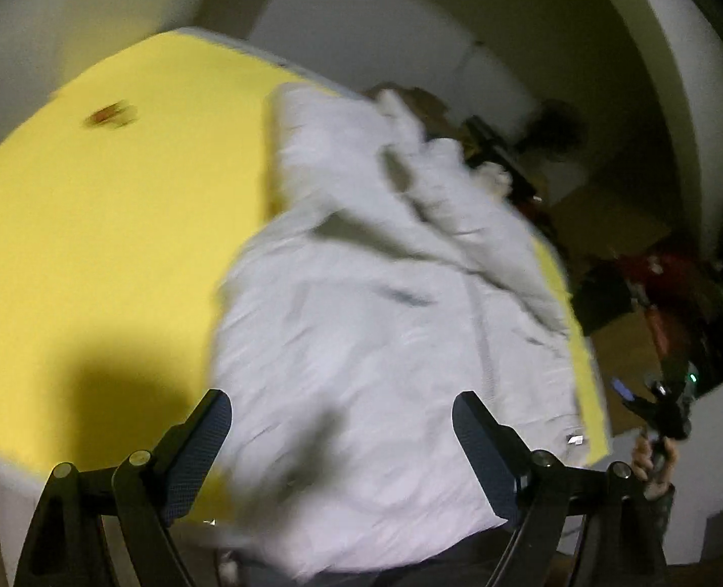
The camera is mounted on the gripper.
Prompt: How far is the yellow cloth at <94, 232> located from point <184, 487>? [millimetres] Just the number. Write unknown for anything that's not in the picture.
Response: 231

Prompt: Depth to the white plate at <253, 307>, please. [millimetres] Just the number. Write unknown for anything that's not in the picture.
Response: unknown

